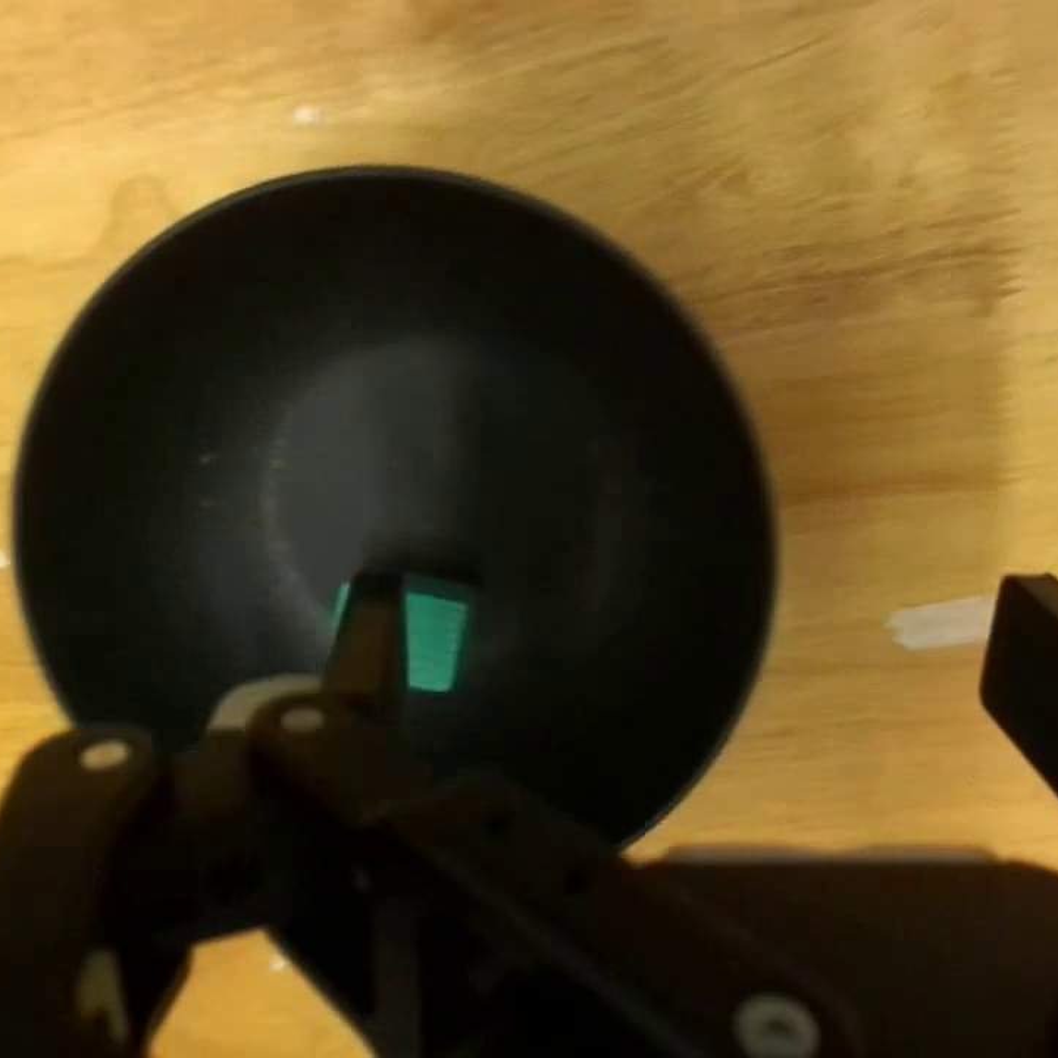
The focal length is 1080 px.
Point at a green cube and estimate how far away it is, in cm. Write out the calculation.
Pixel: (435, 642)
Edges: (436, 579), (436, 692)
Apparent size = 692 - 579 = 113 px
True size ≈ 3.0 cm
Distance = focal length × true size / apparent size = 1080 × 3.0 / 113 = 28.7 cm
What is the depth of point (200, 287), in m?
0.243
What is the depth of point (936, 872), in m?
0.094
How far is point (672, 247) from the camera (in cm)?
27.2
